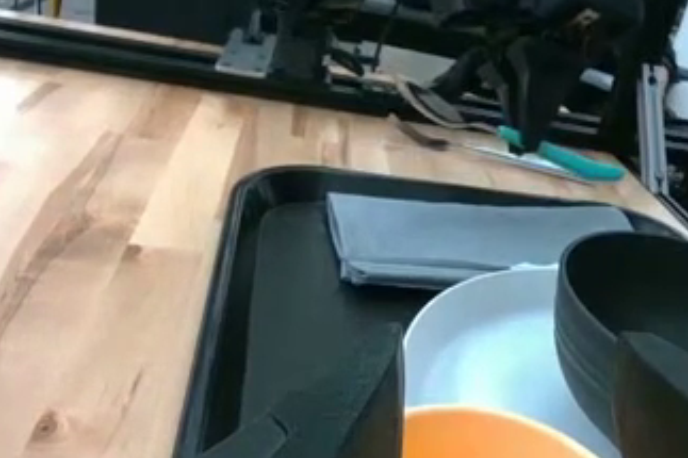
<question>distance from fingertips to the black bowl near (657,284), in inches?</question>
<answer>I estimate 11.8 inches.</answer>
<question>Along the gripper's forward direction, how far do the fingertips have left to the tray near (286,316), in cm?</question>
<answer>Looks like 25.8 centimetres.</answer>
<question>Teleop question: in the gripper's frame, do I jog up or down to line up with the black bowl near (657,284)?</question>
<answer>Move down.</answer>
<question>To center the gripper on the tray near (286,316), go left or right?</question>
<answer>Going by the photo, left.</answer>
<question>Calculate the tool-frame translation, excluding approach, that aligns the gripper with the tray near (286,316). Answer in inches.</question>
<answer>It's 4.0 inches to the left and 4.9 inches down in the gripper's frame.</answer>
